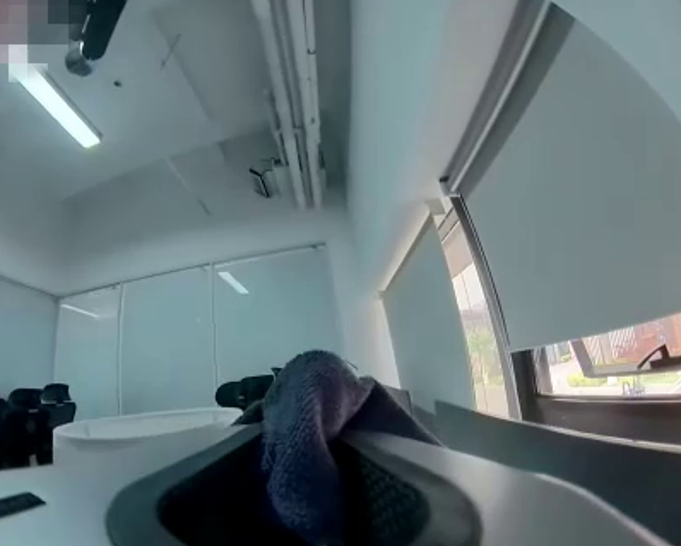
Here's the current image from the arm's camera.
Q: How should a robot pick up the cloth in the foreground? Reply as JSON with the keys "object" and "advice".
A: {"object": "cloth", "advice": "Pinch a raised fold of the fabric and lift it slowly so it doesn't snag."}
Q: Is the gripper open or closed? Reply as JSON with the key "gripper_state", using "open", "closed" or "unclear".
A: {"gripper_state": "unclear"}
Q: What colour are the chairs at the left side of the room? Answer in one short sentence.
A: The chairs are black.
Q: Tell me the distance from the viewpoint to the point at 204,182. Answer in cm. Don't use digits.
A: two hundred ninety-five centimetres
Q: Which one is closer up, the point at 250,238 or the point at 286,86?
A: the point at 286,86
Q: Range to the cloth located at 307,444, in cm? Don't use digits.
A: seven centimetres
